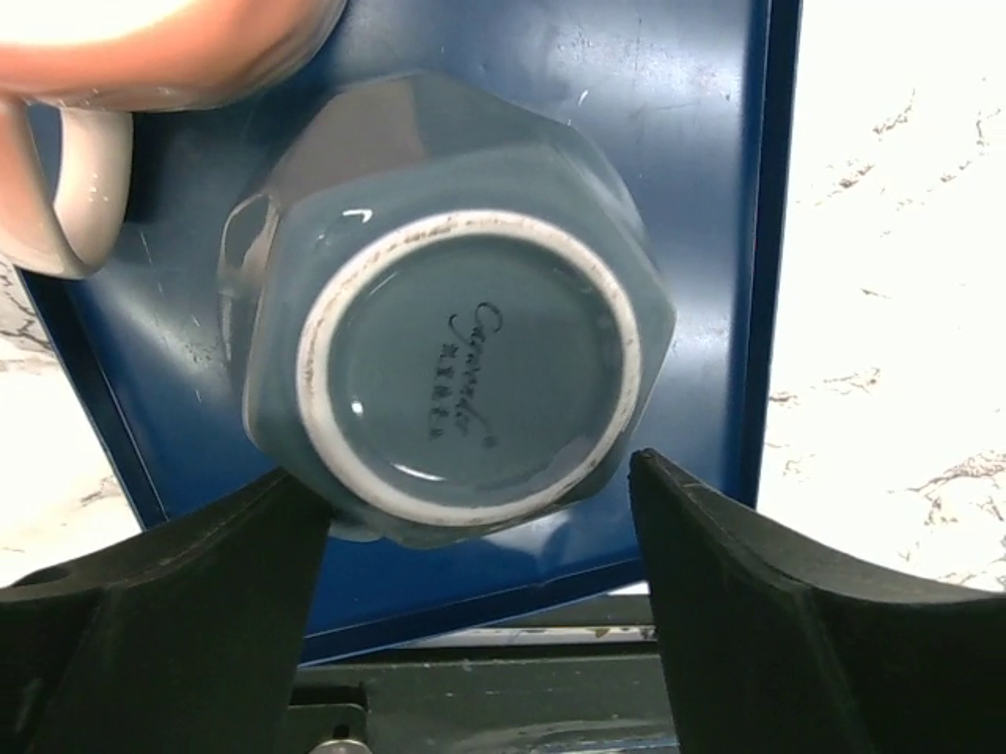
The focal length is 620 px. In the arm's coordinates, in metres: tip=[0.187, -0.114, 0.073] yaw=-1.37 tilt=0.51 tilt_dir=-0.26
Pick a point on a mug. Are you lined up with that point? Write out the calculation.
Mug: at (96, 58)
Where the gripper would land: (442, 367)
Gap right in the picture: about -0.056 m
Gap up in the picture: about 0.085 m
Picture right, in the arm's axes = (cos(yaw), sin(yaw)) = (cos(-1.37), sin(-1.37)) = (0.199, -0.980)
Picture up, in the arm's axes = (-sin(yaw), cos(yaw)) = (0.980, 0.199)
Move = gap right * picture right + gap up * picture up = -0.056 * (0.199, -0.980) + 0.085 * (0.980, 0.199) = (0.072, 0.072) m
Target = tip + move = (0.187, -0.114) + (0.072, 0.072) = (0.259, -0.042) m
Distance to move = sqrt(0.072^2 + 0.072^2) = 0.102 m
Lined up (within 0.02 m)? 0.102 >= 0.02, so no
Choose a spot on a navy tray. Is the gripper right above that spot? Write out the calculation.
Navy tray: at (679, 85)
Where the gripper would land: (442, 367)
Gap right in the picture: about 0.073 m
Gap up in the picture: about 0.085 m
Picture right, in the arm's axes = (cos(yaw), sin(yaw)) = (cos(-1.37), sin(-1.37)) = (0.199, -0.980)
Picture up, in the arm's axes = (-sin(yaw), cos(yaw)) = (0.980, 0.199)
Move = gap right * picture right + gap up * picture up = 0.073 * (0.199, -0.980) + 0.085 * (0.980, 0.199) = (0.098, -0.055) m
Target = tip + move = (0.187, -0.114) + (0.098, -0.055) = (0.285, -0.169) m
Distance to move = sqrt(0.098^2 + (-0.055)^2) = 0.112 m
Lined up (within 0.02 m)? 0.112 >= 0.02, so no
